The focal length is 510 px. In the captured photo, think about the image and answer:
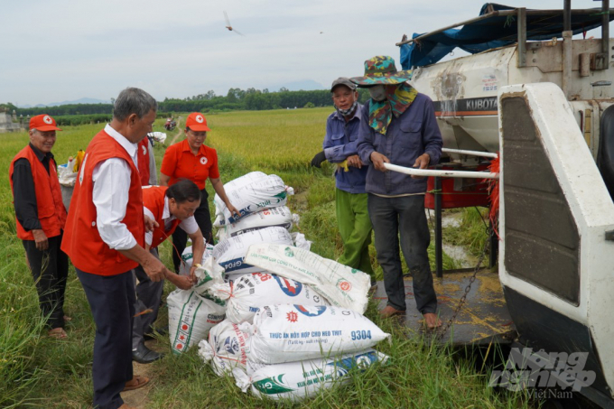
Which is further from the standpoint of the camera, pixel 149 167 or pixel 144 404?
pixel 149 167

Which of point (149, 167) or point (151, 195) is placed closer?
point (151, 195)

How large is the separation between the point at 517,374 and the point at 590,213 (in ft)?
3.52

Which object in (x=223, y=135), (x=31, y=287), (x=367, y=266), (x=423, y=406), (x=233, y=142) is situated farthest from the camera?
(x=223, y=135)

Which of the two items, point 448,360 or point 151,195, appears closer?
point 448,360

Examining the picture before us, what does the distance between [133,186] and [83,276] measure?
1.81 feet

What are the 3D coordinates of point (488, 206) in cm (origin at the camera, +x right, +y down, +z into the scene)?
(154, 2, 435)

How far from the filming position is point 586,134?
99.8 inches

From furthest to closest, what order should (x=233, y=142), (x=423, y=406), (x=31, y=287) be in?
1. (x=233, y=142)
2. (x=31, y=287)
3. (x=423, y=406)

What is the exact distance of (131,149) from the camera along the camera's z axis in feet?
8.55

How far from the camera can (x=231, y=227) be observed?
4754 mm

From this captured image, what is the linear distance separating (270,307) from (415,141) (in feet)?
4.62

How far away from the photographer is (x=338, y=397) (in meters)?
2.60

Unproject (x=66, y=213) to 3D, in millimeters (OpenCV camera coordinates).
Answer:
(-1943, 73, 4148)

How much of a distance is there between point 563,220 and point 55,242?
353 cm

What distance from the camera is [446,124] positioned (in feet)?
13.9

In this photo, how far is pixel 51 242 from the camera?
3.93m

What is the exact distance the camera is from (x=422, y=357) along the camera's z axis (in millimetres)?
2838

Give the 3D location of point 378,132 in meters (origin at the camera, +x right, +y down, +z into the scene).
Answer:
(0.48, -0.48, 3.41)

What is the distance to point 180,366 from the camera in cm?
322

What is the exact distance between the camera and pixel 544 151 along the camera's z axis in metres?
2.20

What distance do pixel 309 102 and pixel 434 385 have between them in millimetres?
79111

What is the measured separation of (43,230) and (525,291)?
3.30 meters
